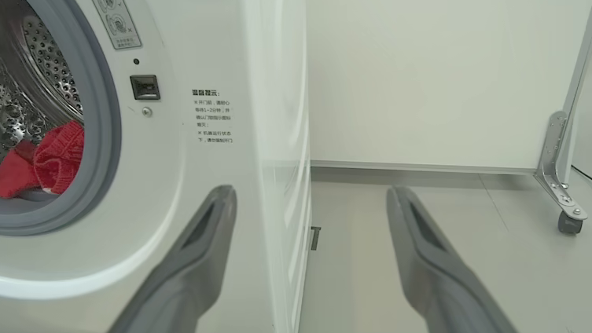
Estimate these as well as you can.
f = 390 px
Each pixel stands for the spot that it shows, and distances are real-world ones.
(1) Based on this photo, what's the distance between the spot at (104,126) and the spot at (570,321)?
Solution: 0.791 metres
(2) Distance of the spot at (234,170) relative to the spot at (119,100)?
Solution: 0.119 metres
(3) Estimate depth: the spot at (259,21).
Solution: 0.311 metres
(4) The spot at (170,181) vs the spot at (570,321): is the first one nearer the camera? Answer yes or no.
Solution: yes
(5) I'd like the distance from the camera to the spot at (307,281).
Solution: 0.769 metres
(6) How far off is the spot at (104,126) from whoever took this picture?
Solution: 0.345 metres
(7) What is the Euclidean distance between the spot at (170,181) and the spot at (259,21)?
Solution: 0.166 metres
